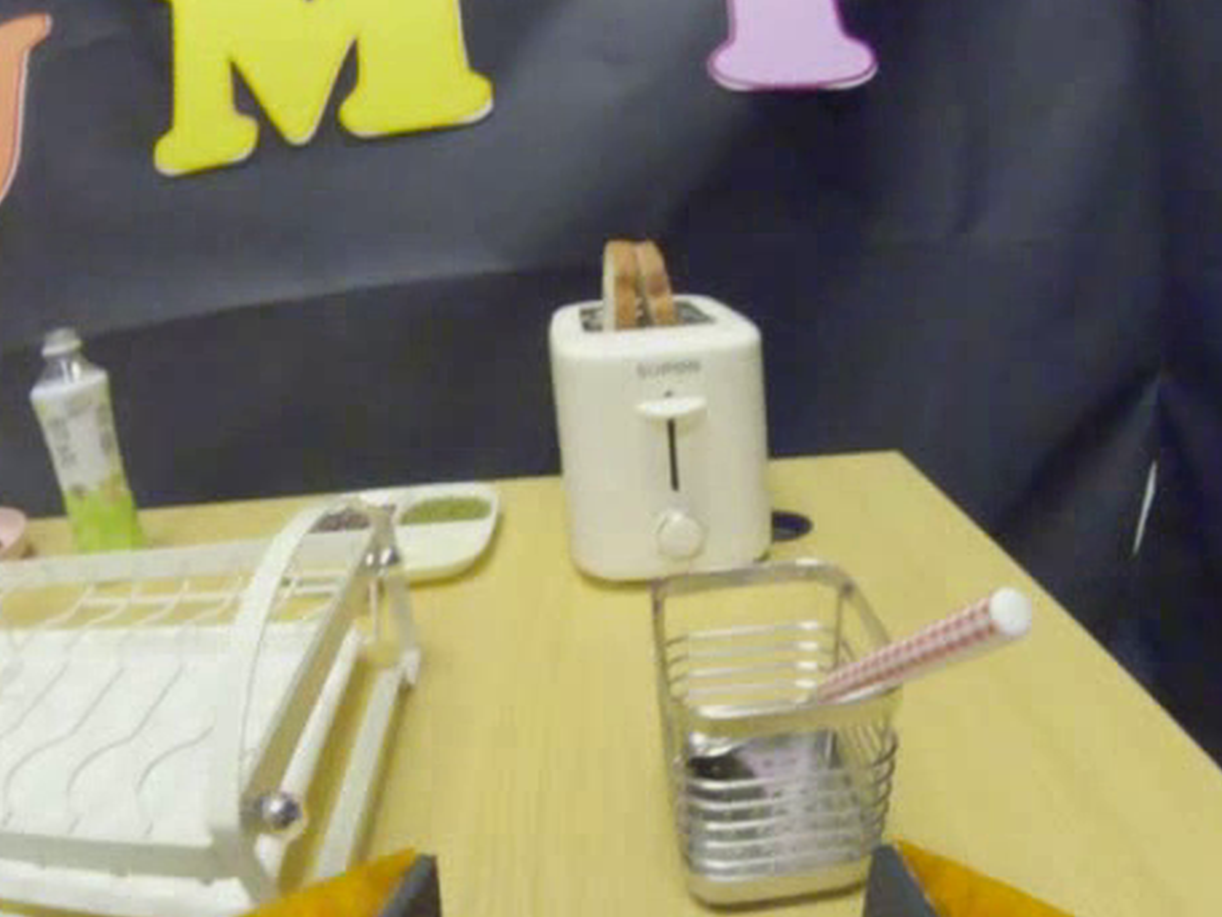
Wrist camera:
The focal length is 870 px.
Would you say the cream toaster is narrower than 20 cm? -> yes
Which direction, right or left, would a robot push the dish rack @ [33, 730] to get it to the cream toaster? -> right
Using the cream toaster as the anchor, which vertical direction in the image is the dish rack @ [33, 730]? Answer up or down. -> down
